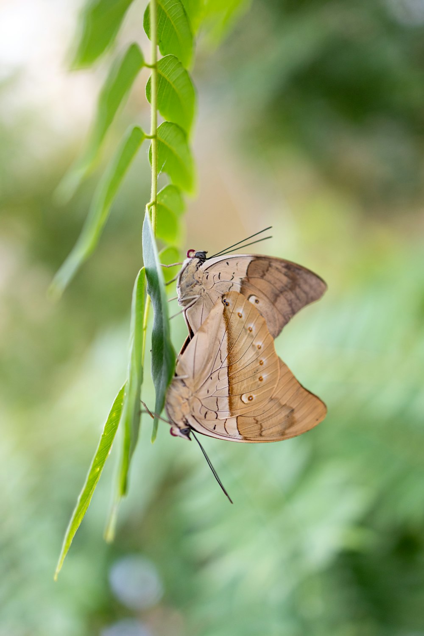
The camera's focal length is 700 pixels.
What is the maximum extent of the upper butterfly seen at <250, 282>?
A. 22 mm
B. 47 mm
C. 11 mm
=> B.
